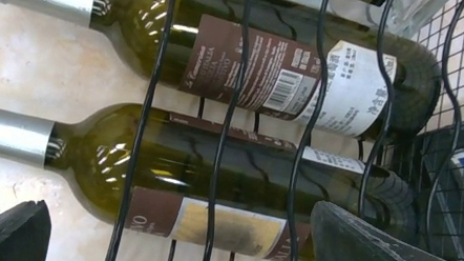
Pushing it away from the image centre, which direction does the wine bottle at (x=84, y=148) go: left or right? left
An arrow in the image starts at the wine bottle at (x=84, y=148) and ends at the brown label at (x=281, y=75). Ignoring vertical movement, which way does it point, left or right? right
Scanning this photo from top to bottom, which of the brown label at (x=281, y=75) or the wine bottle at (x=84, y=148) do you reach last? the wine bottle
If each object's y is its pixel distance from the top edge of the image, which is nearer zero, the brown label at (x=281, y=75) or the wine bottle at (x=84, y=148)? the brown label
